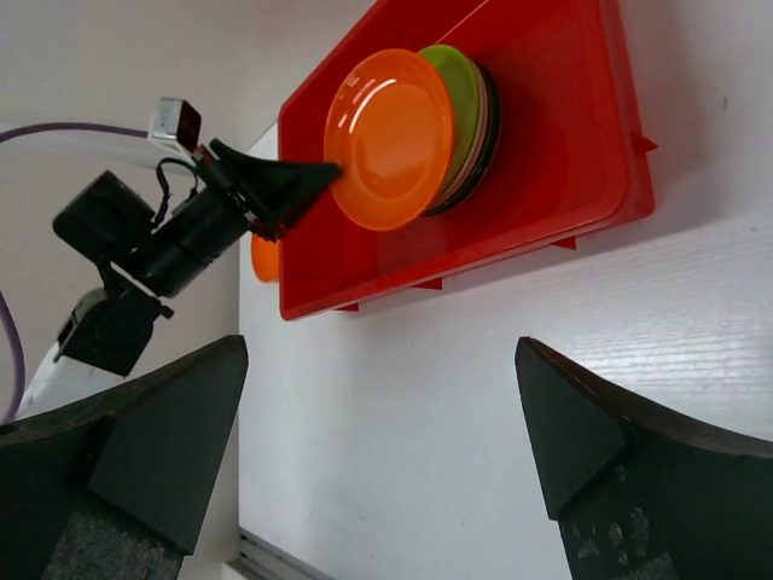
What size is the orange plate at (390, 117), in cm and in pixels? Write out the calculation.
Actual size ≈ 15.0 cm
Opposite edges: (388, 50), (388, 228)
Apparent size = 228 - 50 = 178 px
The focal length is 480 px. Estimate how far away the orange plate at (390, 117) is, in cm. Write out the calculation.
Depth = focal length × actual size / apparent size = 480 × 15.0 / 178 = 40.4 cm
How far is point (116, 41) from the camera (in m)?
0.622
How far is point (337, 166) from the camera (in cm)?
44.8
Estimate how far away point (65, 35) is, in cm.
60.6
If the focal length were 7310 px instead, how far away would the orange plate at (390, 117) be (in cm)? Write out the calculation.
Depth = focal length × actual size / apparent size = 7310 × 15.0 / 178 = 616.0 cm
